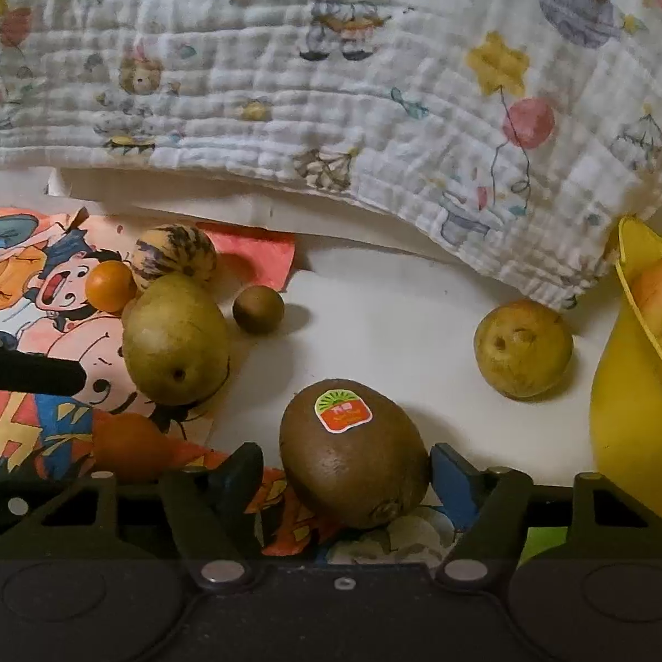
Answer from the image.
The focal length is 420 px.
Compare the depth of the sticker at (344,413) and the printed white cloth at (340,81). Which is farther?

printed white cloth

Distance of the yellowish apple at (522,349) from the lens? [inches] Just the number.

7.4

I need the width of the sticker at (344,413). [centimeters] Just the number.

1.7

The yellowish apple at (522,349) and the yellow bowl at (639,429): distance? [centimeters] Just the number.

7.2

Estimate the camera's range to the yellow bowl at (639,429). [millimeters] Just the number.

133

